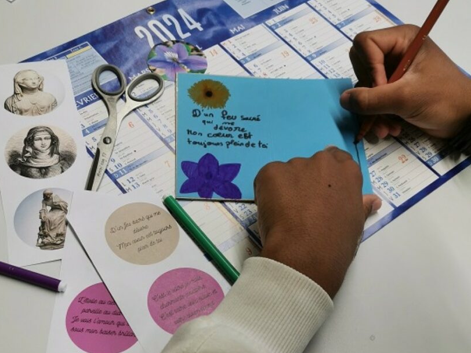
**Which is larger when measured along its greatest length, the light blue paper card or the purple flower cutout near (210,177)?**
Going with the light blue paper card.

